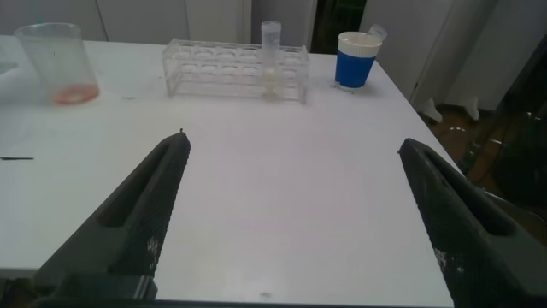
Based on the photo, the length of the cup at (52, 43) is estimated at 12.1 centimeters.
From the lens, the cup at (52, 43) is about 38.1 centimeters away.
